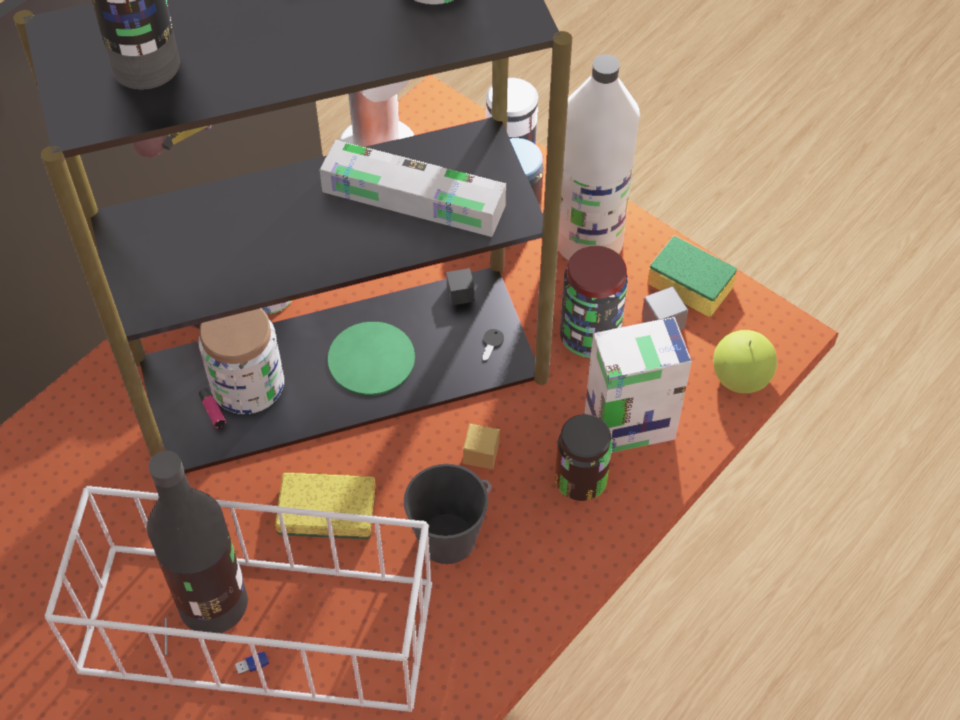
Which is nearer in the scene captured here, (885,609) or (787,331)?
(787,331)

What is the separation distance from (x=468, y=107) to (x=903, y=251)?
1.258m

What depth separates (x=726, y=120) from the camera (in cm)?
314.7

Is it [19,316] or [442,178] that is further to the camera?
[19,316]

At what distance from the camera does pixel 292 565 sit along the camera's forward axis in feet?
5.360

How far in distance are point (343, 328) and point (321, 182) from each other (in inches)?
11.41

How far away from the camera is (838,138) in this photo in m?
3.118

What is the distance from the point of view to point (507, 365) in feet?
5.866

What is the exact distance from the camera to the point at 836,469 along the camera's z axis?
267.0cm

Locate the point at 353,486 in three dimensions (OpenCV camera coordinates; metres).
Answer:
(-0.143, 0.143, 1.677)

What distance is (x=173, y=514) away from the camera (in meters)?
1.420

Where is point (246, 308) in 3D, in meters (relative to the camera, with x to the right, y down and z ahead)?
(-0.236, -0.052, 1.502)

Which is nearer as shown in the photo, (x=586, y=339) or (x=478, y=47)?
(x=478, y=47)

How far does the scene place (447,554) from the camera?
5.308 ft

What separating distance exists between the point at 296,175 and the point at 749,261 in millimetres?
1524

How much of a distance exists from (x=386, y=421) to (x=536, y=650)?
336mm

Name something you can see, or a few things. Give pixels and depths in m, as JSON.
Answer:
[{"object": "bottle", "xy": [194, 550], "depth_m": 1.447}, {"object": "sponge", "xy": [692, 275], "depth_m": 1.827}]

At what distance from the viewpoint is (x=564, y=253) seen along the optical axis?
1.886 m
